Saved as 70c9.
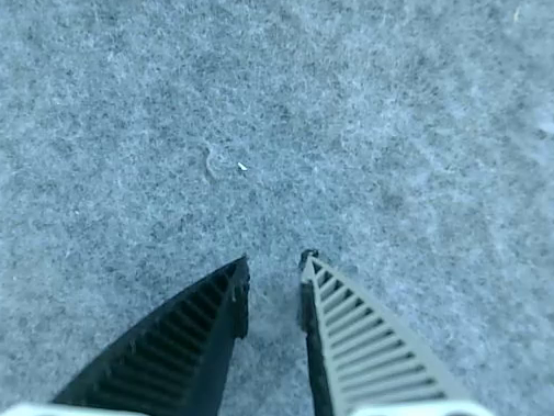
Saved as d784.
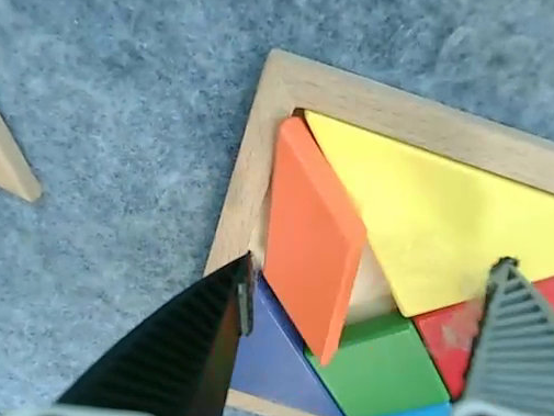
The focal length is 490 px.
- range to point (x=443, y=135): 4.9 in
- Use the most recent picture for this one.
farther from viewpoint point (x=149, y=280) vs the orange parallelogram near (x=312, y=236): Point (x=149, y=280)
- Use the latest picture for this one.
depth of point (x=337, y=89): 4.7 in
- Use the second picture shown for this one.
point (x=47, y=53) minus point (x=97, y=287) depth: -1.3 in
